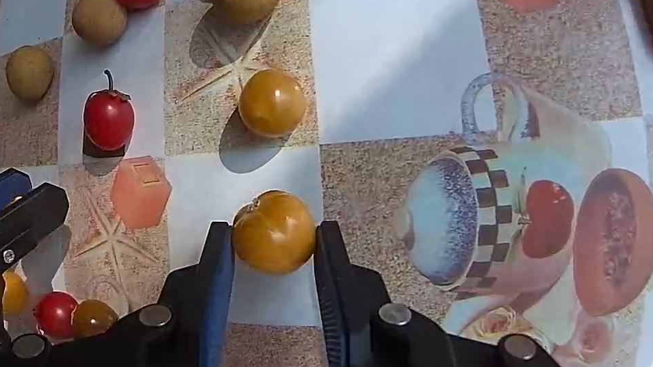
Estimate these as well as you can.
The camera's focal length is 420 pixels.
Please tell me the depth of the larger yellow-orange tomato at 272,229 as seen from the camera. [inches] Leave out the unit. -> 4.3
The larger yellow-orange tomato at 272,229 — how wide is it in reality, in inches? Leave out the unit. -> 0.9
